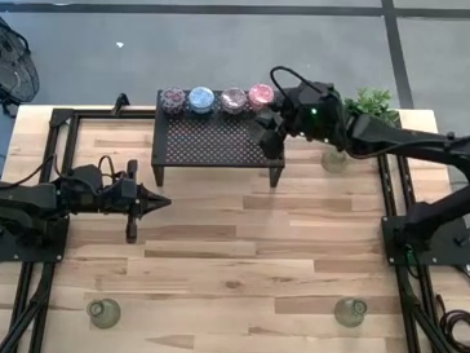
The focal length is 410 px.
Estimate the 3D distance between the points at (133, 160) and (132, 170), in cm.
2.2
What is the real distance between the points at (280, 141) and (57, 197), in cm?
48.1
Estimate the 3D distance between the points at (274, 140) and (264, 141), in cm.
2.2
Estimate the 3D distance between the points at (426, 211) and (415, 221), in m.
0.03
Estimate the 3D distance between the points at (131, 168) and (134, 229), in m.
0.14
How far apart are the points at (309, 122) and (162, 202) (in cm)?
36.3
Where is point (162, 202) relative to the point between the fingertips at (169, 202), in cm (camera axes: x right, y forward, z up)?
-1.6, -1.4, 0.1
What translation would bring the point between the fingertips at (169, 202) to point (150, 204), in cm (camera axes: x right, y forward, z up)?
-3.9, -2.8, -0.4
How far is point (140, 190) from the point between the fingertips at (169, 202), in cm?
7.2
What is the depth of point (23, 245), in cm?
94.4
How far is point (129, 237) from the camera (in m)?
0.85
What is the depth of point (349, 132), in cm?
78.3
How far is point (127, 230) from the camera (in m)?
0.86
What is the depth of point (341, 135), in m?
0.77
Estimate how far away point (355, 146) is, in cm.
77.5
